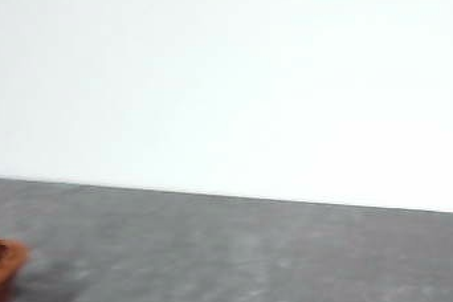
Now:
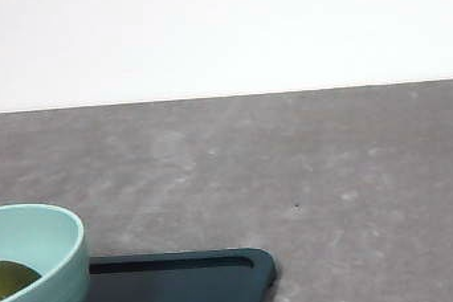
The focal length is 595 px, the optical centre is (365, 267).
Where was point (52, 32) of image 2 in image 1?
[157, 127]
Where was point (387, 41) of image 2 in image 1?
[452, 176]
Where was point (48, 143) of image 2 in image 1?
[139, 230]
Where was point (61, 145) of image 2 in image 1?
[151, 233]
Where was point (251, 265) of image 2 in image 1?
out of view
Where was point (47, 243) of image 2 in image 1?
out of view
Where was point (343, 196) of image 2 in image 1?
out of view
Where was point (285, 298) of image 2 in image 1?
out of view
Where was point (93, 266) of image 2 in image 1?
out of view
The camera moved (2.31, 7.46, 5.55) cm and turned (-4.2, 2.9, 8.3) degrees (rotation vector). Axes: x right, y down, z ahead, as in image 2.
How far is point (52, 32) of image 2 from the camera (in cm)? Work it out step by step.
Same point in image 1: (157, 127)
Lens distortion: small
With the camera's turn undone = (157, 127) rotated by (4.2, -2.9, -8.3) degrees = (96, 112)
Shift in y = 112 − 32 = 80 px
Pixels from centre = 112 − 267 = -155 px
Depth = (focal length × move down − pixels from centre × move ahead) / shift = (595 × 7.46 − (-155) × 5.55) / 80 = (4438.7 − (-860.25)) / 80 = 5298.95 / 80 = 66.2 cm
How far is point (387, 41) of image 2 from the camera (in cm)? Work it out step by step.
Same point in image 1: (452, 176)
Lens distortion: small
With the camera's turn undone = (452, 176) rotated by (4.2, -2.9, -8.3) degrees = (405, 122)
Shift in y = 122 − 41 = 81 px
Pixels from centre = 122 − 267 = -145 px
Depth = (focal length × move down − pixels from centre × move ahead) / shift = (595 × 7.46 − (-145) × 5.55) / 81 = (4438.7 − (-804.75)) / 81 = 5243.45 / 81 = 64.7 cm
